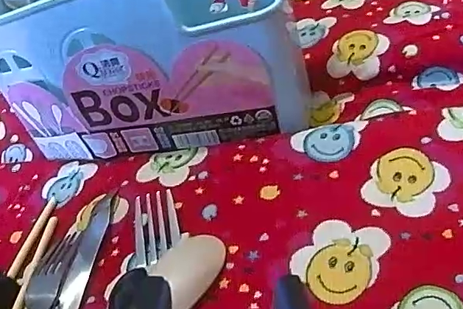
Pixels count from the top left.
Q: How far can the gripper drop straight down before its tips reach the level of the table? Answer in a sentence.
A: The tool tip's height over the table is 4.2 cm.
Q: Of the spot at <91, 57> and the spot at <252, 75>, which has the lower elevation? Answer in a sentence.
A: Of the spot at <91, 57> and the spot at <252, 75>, the spot at <252, 75> is lower.
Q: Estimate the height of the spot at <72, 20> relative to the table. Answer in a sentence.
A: Relative to the table, the height of the spot at <72, 20> is 9.1 cm.
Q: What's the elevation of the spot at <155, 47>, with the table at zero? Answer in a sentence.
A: Relative to the table, the height of the spot at <155, 47> is 6.3 cm.
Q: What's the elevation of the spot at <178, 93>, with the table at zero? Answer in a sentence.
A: Relative to the table, the height of the spot at <178, 93> is 3.3 cm.
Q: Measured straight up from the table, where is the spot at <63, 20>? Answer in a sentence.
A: Relative to the table, the height of the spot at <63, 20> is 9.3 cm.
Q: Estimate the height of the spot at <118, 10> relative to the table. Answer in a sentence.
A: Measured up from the table, the spot at <118, 10> is at 8.7 cm.
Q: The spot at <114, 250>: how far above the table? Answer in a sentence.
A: The spot at <114, 250> is 0.0 cm above the table.
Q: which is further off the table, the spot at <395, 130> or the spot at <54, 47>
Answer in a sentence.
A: The one that's higher is the spot at <54, 47>.
